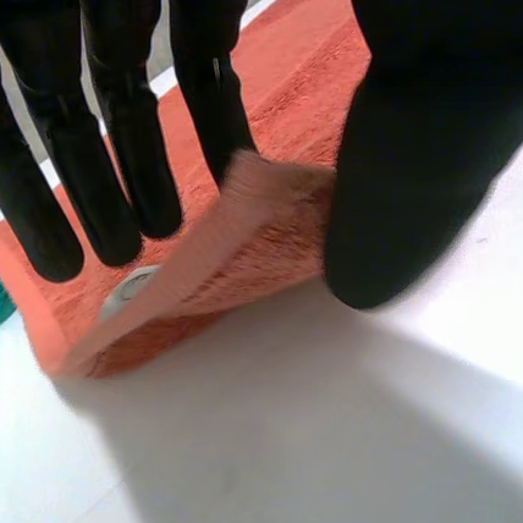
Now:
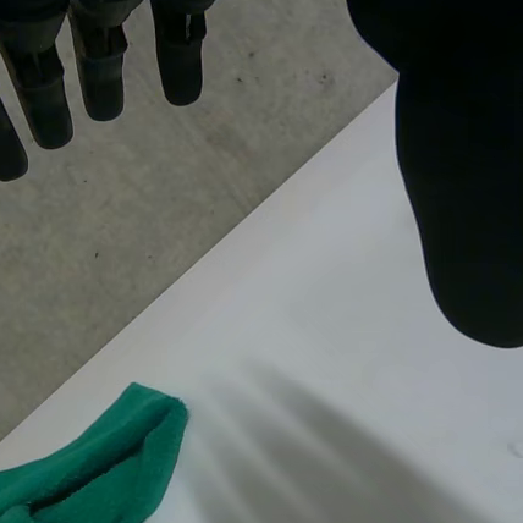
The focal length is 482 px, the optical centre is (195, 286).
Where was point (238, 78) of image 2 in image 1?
out of view
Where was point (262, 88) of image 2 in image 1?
out of view
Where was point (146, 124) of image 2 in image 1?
out of view
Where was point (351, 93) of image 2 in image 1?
out of view
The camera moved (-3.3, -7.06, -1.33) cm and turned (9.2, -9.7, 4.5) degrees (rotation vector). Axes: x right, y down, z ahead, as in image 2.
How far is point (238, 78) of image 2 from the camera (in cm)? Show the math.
Match in image 1: out of view, so can't triangulate
Depth by eye ≈ 66.4 cm
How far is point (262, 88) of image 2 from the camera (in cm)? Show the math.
Match in image 1: out of view, so can't triangulate
Depth by eye ≈ 67.7 cm
